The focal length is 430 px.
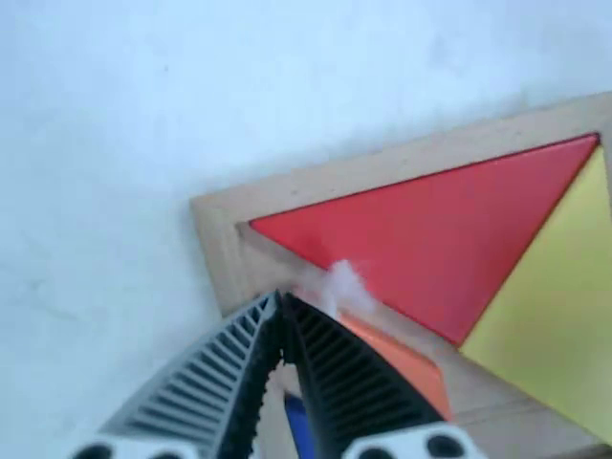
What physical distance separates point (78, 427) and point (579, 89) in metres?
0.179

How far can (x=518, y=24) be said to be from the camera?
0.122 m

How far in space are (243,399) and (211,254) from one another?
4.6cm

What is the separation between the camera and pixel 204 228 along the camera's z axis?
12.3 centimetres

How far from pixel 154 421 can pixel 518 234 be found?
10.4 cm

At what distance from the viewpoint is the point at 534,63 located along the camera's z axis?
124 mm

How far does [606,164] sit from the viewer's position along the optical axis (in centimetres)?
12.1

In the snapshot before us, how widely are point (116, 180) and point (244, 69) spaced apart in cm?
4.7

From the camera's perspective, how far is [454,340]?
0.127m

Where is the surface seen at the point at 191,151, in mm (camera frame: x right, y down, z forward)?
(-32, -22, 122)

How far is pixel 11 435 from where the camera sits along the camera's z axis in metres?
0.131

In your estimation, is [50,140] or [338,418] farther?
[50,140]

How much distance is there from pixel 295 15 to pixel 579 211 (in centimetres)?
9.6

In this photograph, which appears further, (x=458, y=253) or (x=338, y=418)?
(x=458, y=253)

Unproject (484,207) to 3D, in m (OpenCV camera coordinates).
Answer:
(0.050, -0.007, 0.121)

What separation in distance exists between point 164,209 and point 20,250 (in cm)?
4.2

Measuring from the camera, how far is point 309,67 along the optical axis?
0.396 ft

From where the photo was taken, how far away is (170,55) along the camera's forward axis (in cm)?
11.9

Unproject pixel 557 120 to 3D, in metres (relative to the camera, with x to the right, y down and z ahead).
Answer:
(0.069, -0.030, 0.119)

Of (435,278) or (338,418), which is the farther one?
(435,278)

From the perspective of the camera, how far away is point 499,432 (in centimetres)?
13.7
